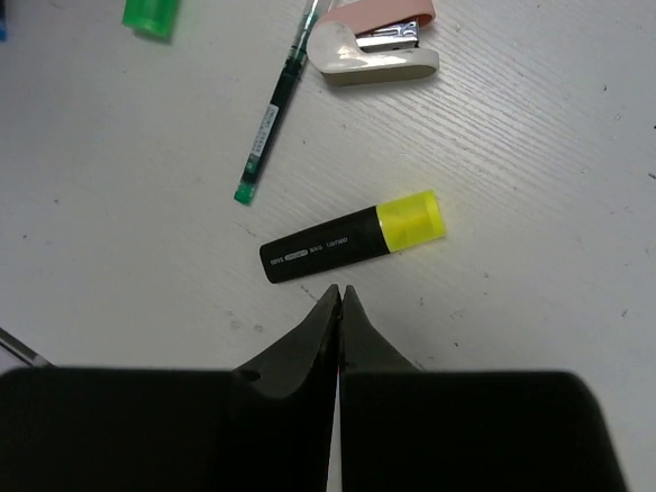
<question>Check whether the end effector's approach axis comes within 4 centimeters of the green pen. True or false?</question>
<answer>false</answer>
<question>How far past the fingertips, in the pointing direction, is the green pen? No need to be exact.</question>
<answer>It's 12 centimeters.</answer>
